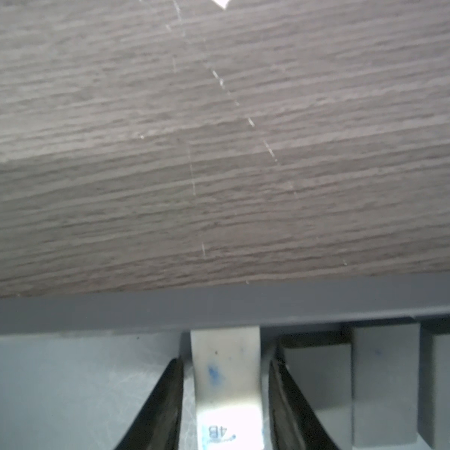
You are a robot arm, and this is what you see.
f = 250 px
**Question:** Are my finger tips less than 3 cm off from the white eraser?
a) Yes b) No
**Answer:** a

